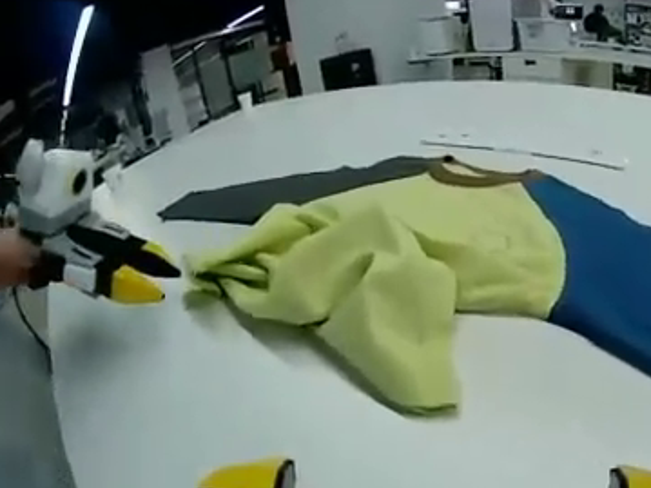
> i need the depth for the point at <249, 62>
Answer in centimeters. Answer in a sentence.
Along the camera's viewing axis, the point at <249, 62> is 579.7 centimeters out.
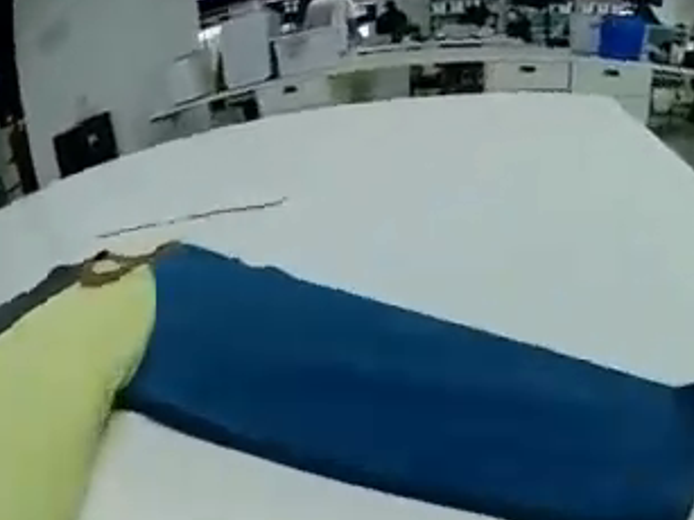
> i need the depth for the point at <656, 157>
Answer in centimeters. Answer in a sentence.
Along the camera's viewing axis, the point at <656, 157> is 47.8 centimeters out.
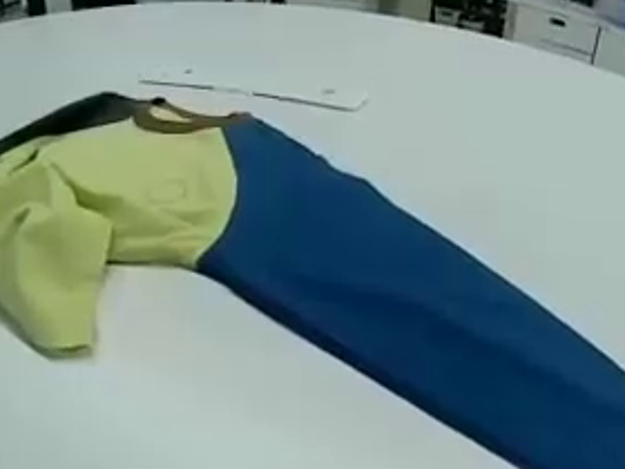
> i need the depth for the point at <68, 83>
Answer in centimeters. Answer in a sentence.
Along the camera's viewing axis, the point at <68, 83> is 59.2 centimeters out.
